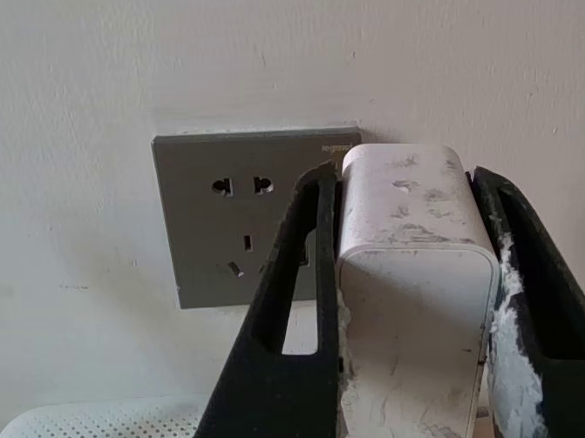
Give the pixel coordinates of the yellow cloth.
not found
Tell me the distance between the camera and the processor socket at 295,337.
not in this picture
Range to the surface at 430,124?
24.0 cm
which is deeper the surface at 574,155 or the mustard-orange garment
not found
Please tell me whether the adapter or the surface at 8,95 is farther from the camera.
the surface at 8,95
